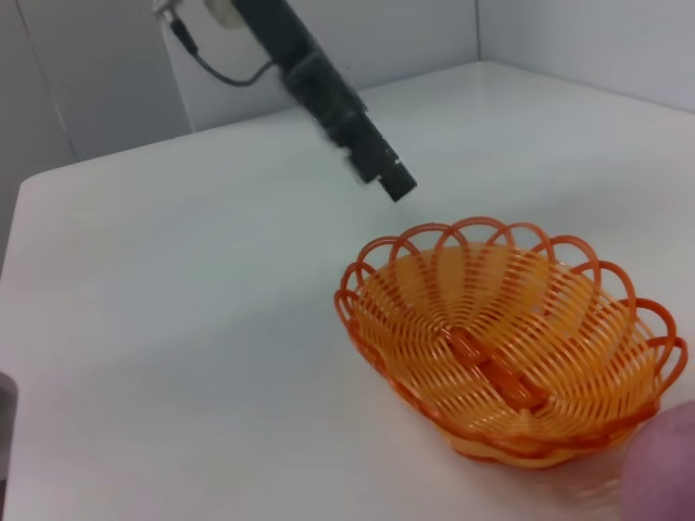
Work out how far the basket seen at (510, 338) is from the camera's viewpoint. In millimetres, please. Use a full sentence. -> From the lens, the basket seen at (510, 338) is about 328mm away.
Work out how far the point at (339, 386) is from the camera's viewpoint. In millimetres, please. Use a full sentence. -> From the lens, the point at (339, 386) is about 326mm away.
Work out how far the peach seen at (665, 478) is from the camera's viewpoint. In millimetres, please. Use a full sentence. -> From the lens, the peach seen at (665, 478) is about 201mm away.
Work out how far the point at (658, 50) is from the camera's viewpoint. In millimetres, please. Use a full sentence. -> From the lens, the point at (658, 50) is about 593mm away.
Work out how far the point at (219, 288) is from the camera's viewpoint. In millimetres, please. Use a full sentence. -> From the lens, the point at (219, 288) is about 438mm away.
